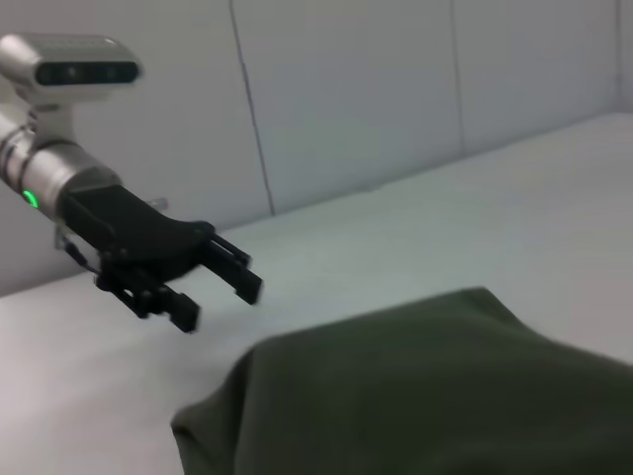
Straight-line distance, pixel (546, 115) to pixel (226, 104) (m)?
Straight line: 0.64 meters.
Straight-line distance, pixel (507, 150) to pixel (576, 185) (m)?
Straight line: 0.31 meters.
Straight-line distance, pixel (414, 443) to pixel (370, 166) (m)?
Straight line: 0.73 meters.
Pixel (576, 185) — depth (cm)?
78 centimeters or so.
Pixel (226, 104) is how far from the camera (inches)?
35 inches, roughly.
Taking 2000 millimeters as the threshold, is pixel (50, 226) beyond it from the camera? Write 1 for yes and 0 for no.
0
